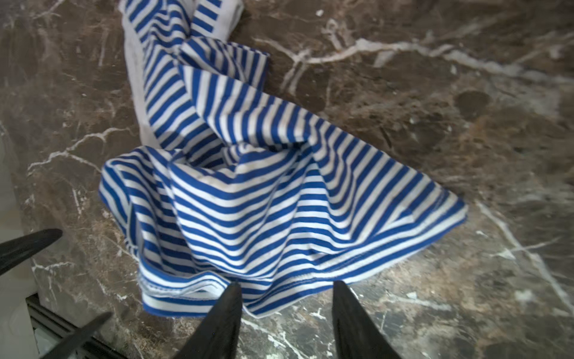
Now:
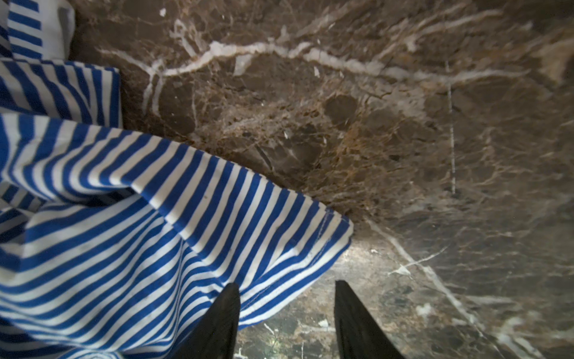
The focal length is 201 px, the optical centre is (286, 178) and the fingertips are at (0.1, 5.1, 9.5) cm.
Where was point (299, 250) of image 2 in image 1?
[414, 218]
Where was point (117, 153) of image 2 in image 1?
[288, 115]
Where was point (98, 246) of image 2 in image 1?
[268, 181]
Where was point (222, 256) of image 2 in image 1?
[349, 211]
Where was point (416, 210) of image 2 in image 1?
[532, 199]
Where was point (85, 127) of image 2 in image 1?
[259, 94]
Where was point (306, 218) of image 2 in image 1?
[422, 192]
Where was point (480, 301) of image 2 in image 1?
out of view
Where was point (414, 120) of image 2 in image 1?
[546, 118]
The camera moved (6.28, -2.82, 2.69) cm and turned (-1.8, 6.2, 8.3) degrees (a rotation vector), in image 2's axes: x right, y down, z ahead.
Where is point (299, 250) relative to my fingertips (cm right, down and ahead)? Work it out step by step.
Match in image 1: (414, 218)
Lens distortion: small
With the camera's turn undone = (414, 218) rotated by (1.8, -6.2, -8.3) degrees = (388, 193)
Parallax in x = 388 - 299 = 89 px
Pixels from centre = 388 - 286 = 102 px
Depth = (focal length × move right - pixels from centre × move ahead) / parallax = (201 × 6.28 - 102 × 2.69) / 89 = (1262.28 - 274.38) / 89 = 987.9 / 89 = 11.1 cm
Right of the camera ≈ 0.7 cm
Down from the camera ≈ 3.7 cm
Offset = (right, down, depth) - fingertips = (0.7, 3.7, 11.1) - (0.1, 5.1, 9.5) = (0.6, -1.4, 1.6) cm
Between the fingers? no
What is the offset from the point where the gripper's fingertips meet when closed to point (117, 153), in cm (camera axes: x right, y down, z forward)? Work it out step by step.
Match in image 1: (288, 115)
Lens distortion: small
With the camera's turn undone = (288, 115) rotated by (1.8, -6.2, -8.3) degrees = (256, 109)
Parallax in x = 256 - 117 = 139 px
Pixels from centre = 256 - 286 = -30 px
Depth = (focal length × move right - pixels from centre × move ahead) / parallax = (201 × 6.28 - (-30) × 2.69) / 139 = (1262.28 - (-80.7)) / 139 = 1342.98 / 139 = 9.7 cm
Right of the camera = (x - centre x) × depth / focal length = (117 - 286) × 9.7 / 201 = -8.2 cm
Down from the camera = (y - centre y) × depth / focal length = (153 - 178) × 9.7 / 201 = -1.2 cm
Offset = (right, down, depth) - fingertips = (-8.2, -1.2, 9.7) - (0.1, 5.1, 9.5) = (-8.3, -6.3, 0.2) cm
Between the fingers? no
